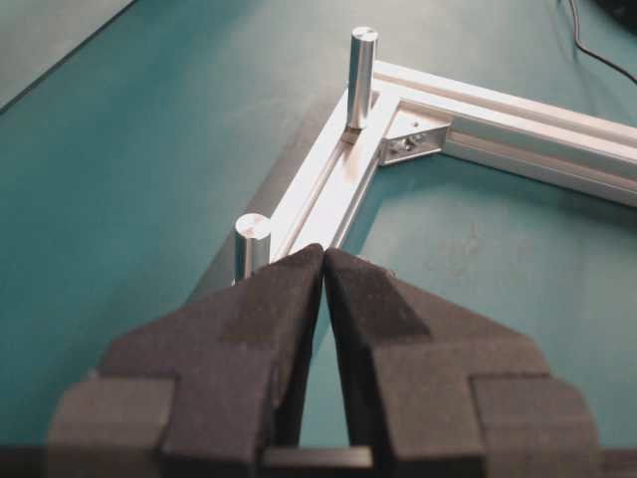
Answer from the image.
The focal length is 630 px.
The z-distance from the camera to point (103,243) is 309 millimeters.
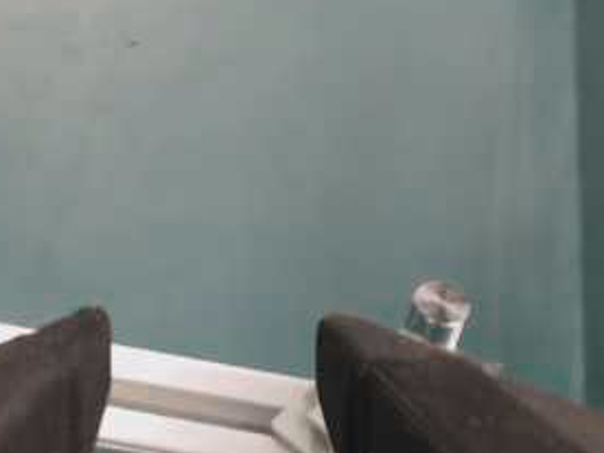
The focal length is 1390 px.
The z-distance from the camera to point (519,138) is 454 millimeters.
